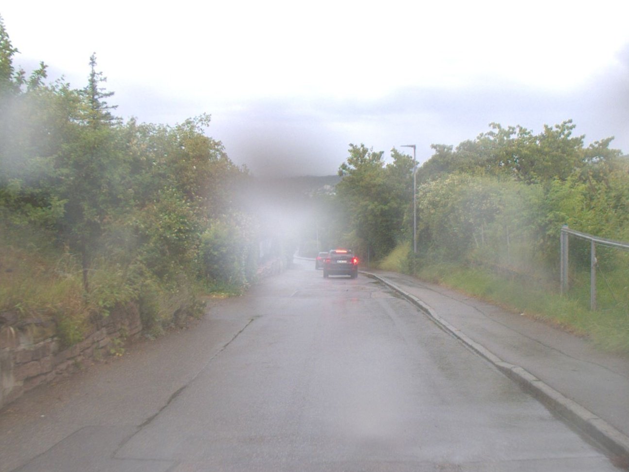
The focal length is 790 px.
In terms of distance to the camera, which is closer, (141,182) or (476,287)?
(141,182)

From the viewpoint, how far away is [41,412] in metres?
7.48

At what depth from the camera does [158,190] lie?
592 inches

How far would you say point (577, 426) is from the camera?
260 inches

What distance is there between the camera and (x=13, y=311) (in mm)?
7917

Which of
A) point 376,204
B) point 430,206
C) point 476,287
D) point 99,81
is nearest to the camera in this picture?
point 476,287

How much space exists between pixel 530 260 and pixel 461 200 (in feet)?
27.9

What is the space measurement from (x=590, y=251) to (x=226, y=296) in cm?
1085

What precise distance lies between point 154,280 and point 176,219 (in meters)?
1.24

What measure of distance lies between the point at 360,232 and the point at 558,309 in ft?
167

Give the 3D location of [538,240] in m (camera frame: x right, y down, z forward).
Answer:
(5.05, 0.09, 17.44)

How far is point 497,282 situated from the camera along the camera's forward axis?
21367 mm

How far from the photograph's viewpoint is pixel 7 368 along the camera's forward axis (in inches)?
293

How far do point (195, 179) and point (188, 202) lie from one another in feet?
2.31

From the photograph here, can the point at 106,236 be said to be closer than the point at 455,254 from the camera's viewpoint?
Yes

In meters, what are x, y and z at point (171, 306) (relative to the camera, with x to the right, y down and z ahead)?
(-2.35, 1.12, 13.27)

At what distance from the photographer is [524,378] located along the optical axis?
28.7 feet

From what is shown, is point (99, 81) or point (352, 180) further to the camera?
point (352, 180)

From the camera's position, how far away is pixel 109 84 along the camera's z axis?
3473 cm

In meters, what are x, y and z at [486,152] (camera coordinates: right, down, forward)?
(8.26, -3.87, 37.37)

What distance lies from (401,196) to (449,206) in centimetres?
2607

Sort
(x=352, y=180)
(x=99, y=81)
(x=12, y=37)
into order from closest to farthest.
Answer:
(x=12, y=37) → (x=99, y=81) → (x=352, y=180)

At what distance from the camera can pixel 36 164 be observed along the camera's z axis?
13722 mm
